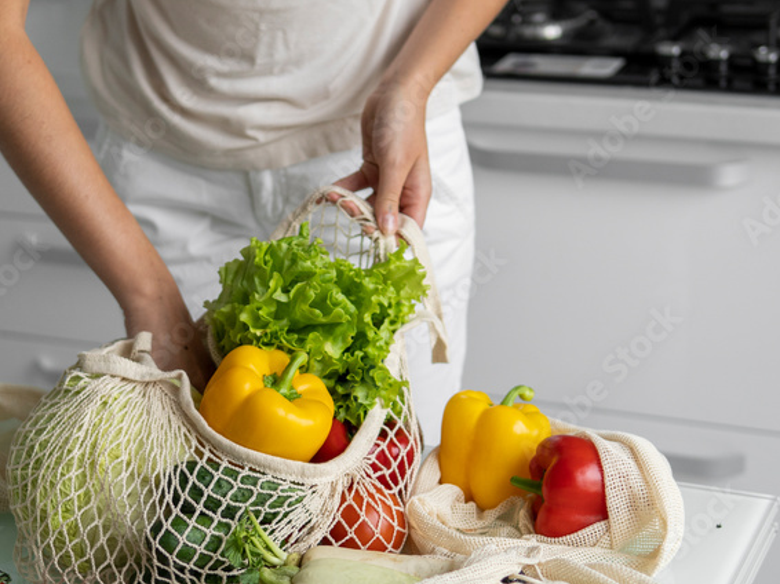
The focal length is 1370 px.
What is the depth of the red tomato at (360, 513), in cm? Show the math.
Endpoints: (326, 535), (406, 535)
Physical span: about 5.4 cm
Span in pixels = 406 - 326 = 80 px
Depth = focal length * physical span / span in pixels = 1370 * 5.4 / 80 = 92.5 cm
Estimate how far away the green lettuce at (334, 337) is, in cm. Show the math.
Endpoints: (218, 270), (410, 318)
Physical span: about 13.5 cm
Span in pixels = sqrt((410 - 218)^2 + (318 - 270)^2) = 198 px
Depth = focal length * physical span / span in pixels = 1370 * 13.5 / 198 = 93.4 cm
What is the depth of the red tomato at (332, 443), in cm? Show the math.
Endpoints: (339, 420), (314, 463)
Physical span: about 3.3 cm
Span in pixels = sqrt((339 - 314)^2 + (463 - 420)^2) = 50 px
Depth = focal length * physical span / span in pixels = 1370 * 3.3 / 50 = 90.4 cm
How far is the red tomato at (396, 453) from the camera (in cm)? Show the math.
Endpoints: (403, 427), (383, 486)
Physical span: about 4.3 cm
Span in pixels = sqrt((403 - 383)^2 + (486 - 427)^2) = 62 px
Depth = focal length * physical span / span in pixels = 1370 * 4.3 / 62 = 95.0 cm
